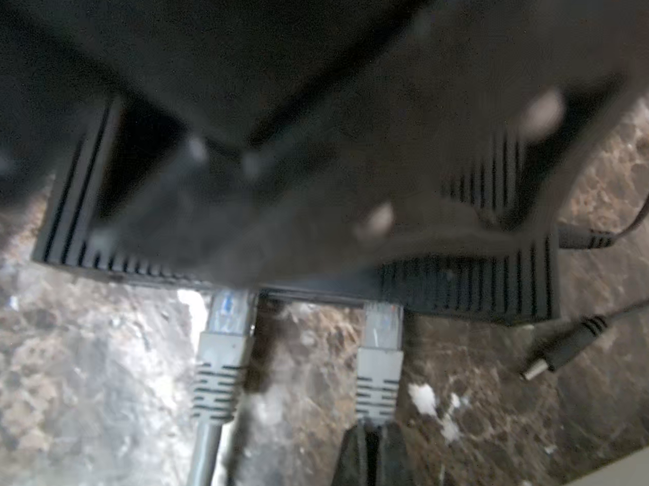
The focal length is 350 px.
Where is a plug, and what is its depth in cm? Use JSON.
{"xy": [584, 334], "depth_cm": 12.0}
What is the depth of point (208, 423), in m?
0.090
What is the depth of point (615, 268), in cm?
13.0
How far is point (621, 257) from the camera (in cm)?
13.1
